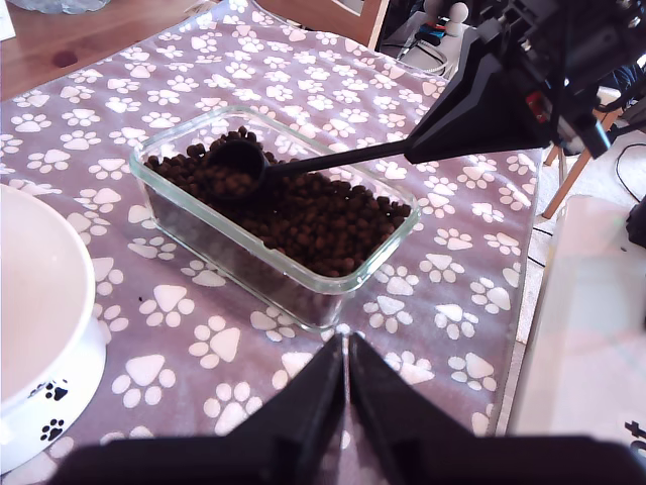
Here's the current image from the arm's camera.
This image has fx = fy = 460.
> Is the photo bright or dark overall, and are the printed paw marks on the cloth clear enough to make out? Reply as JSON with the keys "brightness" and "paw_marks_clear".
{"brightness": "bright", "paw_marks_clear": true}
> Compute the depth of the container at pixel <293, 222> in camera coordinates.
around 32.4 cm
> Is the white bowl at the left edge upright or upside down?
The white bowl is upright.
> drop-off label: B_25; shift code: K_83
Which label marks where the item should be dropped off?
The drop-off label is B_25.
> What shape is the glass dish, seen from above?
Rectangular with rounded corners
